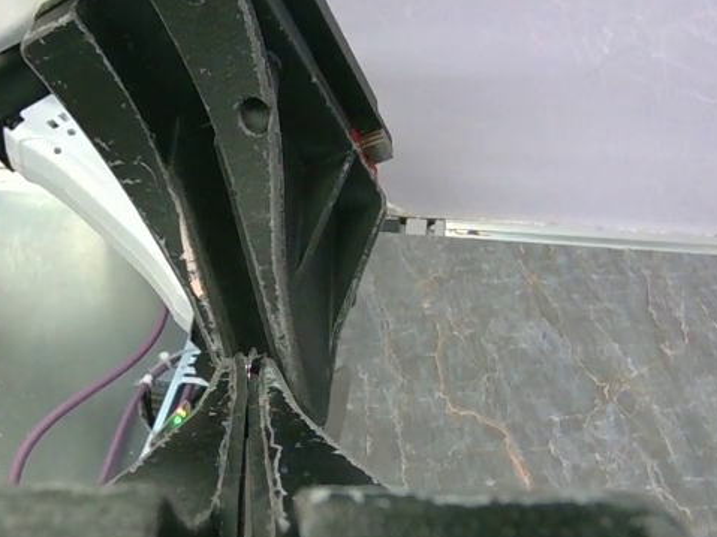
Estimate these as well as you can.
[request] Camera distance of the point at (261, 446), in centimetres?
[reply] 9.1 cm
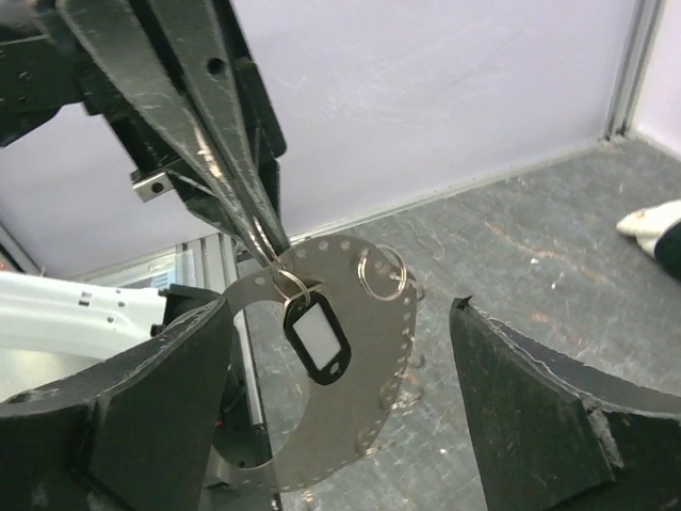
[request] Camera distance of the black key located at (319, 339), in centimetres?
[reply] 18.4 cm
